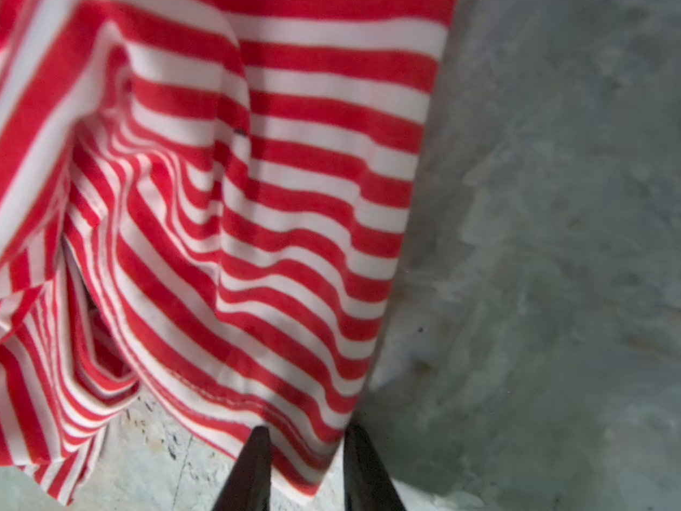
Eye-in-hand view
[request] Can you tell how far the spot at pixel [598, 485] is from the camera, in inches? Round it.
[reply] 3in
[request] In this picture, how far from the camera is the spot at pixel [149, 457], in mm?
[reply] 131mm
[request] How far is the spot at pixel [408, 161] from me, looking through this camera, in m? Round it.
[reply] 0.07m
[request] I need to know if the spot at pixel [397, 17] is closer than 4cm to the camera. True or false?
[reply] False
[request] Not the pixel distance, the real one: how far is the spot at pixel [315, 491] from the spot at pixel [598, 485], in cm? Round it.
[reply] 6cm
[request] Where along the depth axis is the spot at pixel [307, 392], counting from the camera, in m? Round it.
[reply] 0.09m
